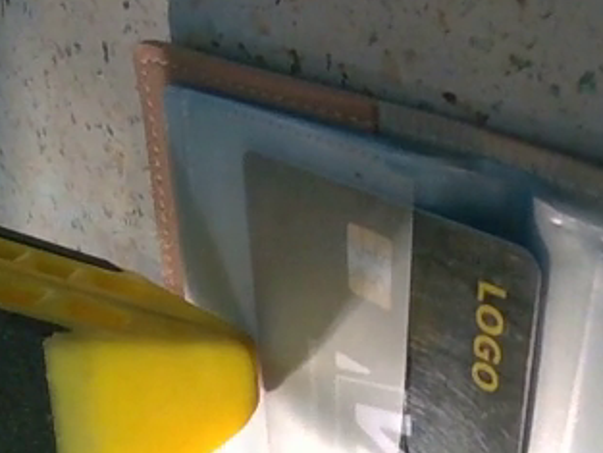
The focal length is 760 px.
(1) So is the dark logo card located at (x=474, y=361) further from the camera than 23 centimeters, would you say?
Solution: no
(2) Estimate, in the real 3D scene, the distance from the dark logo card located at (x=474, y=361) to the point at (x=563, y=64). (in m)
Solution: They're about 0.040 meters apart.
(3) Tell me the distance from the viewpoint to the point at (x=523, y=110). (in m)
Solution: 0.089 meters.
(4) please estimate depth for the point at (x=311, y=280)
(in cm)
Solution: Estimated at 12.2 centimeters.
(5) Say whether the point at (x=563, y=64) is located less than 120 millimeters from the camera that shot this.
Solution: yes
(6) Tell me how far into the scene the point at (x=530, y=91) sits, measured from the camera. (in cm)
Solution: Looks like 8.7 centimeters.
